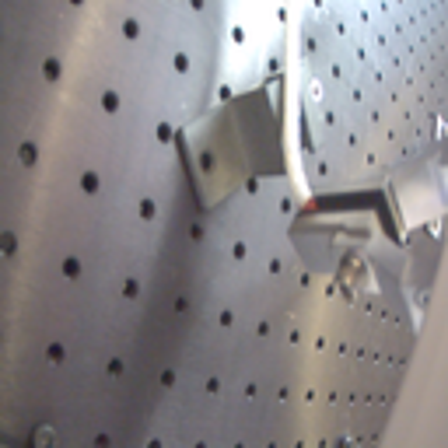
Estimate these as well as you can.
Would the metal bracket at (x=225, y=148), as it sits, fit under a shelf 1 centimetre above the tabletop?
no
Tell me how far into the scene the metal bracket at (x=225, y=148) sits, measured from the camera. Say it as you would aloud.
sixteen centimetres
